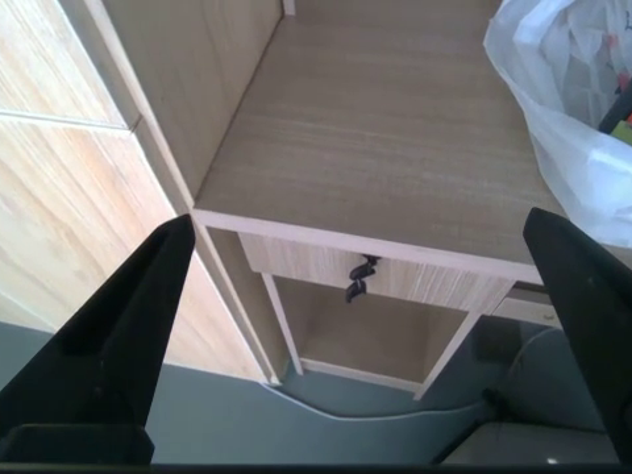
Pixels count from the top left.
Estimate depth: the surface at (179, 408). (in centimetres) It's 95.4 cm away.
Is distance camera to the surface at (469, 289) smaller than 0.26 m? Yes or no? No
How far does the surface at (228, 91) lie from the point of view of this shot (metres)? Looks like 0.438 m.
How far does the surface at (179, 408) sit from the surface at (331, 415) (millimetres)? Close to 338 mm.
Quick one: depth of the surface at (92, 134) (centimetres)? I'd say 31.7 cm.
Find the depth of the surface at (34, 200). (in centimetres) It's about 42.0 cm away.
